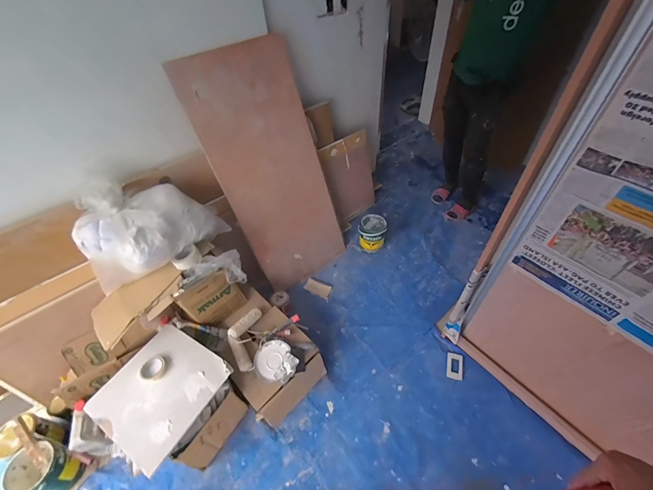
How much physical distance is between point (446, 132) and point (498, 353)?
1568 mm

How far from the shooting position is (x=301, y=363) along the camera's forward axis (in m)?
1.300

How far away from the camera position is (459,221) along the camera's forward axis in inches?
82.86

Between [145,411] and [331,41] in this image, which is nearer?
[145,411]

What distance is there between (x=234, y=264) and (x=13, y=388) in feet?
3.810

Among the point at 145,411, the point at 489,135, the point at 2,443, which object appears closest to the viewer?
the point at 145,411

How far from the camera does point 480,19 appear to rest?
4.725 feet

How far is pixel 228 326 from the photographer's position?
143.8cm

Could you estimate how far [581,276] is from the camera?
86.5 cm

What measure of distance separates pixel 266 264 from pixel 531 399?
1.425 meters

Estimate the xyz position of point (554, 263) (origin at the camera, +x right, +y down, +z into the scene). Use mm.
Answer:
(703, 56, 911)

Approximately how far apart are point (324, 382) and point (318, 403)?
95 millimetres

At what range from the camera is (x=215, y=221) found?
1395 millimetres

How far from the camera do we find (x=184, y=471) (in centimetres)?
121.3

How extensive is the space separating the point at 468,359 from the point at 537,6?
1.643m

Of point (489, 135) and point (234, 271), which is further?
point (489, 135)

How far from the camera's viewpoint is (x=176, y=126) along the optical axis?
57.67 inches

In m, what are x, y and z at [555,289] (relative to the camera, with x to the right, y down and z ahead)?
(0.739, 0.145, 0.954)

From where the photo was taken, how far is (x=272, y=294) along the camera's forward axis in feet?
5.784

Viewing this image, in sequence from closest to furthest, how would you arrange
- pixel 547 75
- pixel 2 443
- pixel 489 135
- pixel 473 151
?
pixel 2 443
pixel 547 75
pixel 489 135
pixel 473 151

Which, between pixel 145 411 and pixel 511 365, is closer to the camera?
pixel 145 411

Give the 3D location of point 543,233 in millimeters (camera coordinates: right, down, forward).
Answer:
(651, -36, 887)

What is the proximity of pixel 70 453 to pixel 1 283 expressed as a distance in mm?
755
